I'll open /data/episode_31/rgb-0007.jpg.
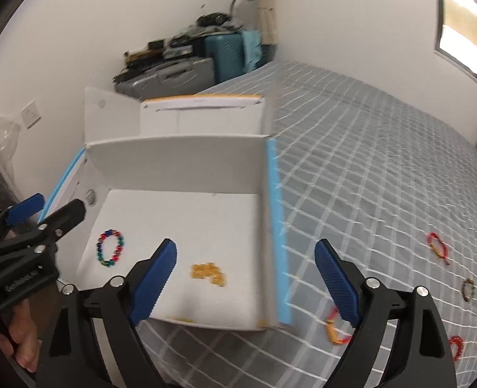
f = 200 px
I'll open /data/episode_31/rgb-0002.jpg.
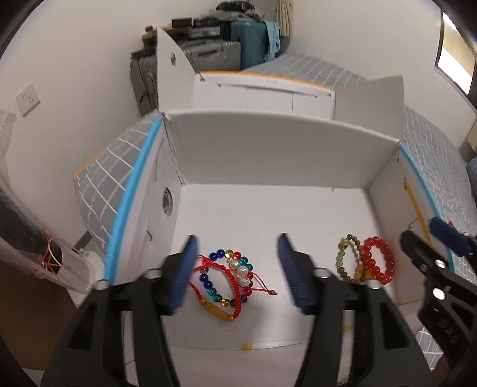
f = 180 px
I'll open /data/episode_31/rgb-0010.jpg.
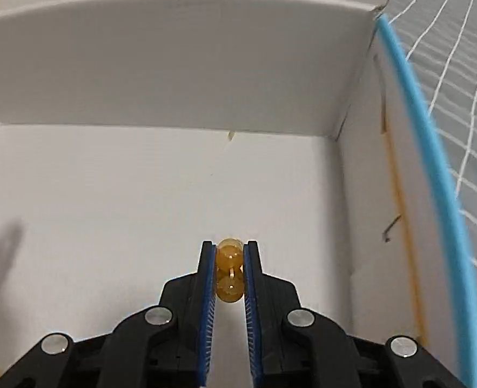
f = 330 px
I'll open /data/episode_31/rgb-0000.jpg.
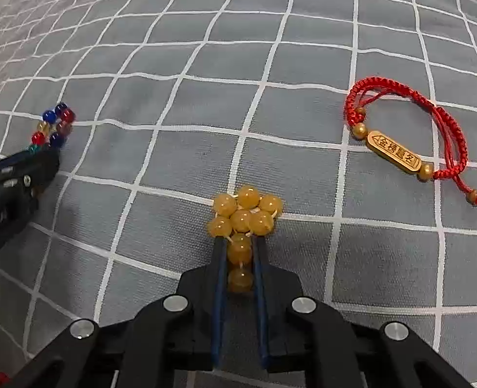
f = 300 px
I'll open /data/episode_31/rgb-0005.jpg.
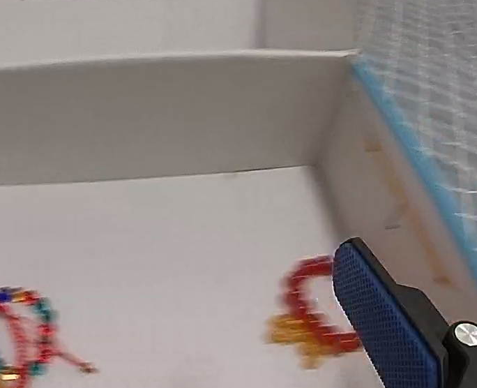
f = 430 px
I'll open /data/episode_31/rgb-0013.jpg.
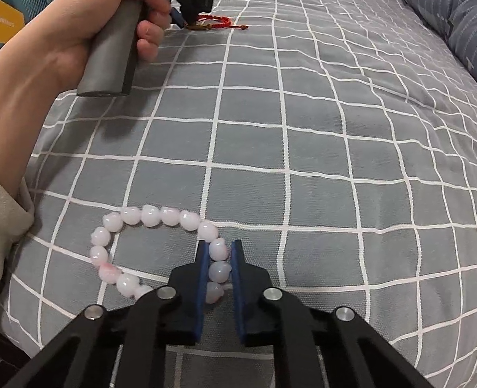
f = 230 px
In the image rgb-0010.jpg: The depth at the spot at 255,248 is 11.9 centimetres.
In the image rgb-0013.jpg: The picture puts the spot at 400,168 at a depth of 15.0 centimetres.
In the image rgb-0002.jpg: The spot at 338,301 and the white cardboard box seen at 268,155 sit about 19.2 centimetres from each other.
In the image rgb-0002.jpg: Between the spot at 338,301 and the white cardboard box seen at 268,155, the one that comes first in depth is the spot at 338,301.
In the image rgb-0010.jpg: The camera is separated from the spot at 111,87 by 22.7 centimetres.
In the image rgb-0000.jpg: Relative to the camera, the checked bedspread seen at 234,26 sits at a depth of 18.6 centimetres.
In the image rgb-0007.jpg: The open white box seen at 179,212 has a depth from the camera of 32.6 centimetres.
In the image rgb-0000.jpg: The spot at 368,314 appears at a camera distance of 10.7 centimetres.
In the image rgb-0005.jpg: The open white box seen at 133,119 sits 30.2 centimetres from the camera.
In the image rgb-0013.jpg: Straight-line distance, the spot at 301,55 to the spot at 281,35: 4.9 centimetres.
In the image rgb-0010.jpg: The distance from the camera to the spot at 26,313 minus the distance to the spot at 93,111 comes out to -6.3 centimetres.
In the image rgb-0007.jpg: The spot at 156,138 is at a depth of 27.0 centimetres.
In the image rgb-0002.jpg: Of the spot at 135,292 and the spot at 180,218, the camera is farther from the spot at 180,218.
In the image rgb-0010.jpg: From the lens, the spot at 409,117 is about 12.9 centimetres away.
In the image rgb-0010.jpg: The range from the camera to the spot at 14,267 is 20.1 centimetres.
